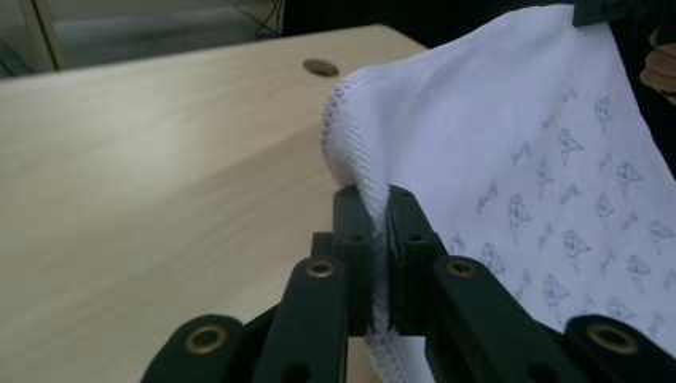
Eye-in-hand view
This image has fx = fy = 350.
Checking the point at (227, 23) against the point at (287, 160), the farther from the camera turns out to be the point at (227, 23).
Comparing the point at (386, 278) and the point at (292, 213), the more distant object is the point at (292, 213).
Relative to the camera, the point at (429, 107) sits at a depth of 0.177 m.
